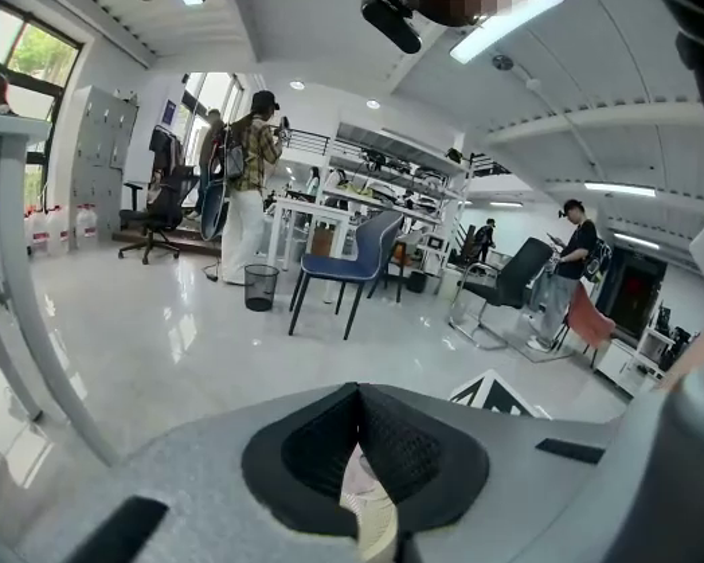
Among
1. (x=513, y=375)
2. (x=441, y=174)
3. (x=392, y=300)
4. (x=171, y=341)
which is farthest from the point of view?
(x=441, y=174)

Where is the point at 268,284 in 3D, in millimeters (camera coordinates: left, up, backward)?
(596, -18, -1390)

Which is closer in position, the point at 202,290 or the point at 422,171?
the point at 202,290

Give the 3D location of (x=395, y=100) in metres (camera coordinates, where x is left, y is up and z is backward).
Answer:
(-0.639, 2.742, -2.441)

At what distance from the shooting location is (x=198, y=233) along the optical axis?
6.990 ft

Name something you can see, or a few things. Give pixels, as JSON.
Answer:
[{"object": "bin", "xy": [374, 515]}]

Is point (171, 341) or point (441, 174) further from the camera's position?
point (441, 174)

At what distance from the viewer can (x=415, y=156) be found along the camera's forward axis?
99.47 inches

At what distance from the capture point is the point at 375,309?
70.33 inches

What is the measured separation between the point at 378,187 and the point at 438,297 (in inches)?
67.72

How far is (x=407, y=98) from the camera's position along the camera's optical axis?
7.893ft

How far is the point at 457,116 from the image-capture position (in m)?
2.520

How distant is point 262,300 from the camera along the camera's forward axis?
1375mm

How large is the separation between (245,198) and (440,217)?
7.917 ft

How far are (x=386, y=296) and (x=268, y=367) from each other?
62.24 inches

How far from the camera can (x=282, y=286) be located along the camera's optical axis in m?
1.725

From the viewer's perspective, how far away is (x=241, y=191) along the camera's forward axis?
4.631 feet

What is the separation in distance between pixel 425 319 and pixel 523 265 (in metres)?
0.988
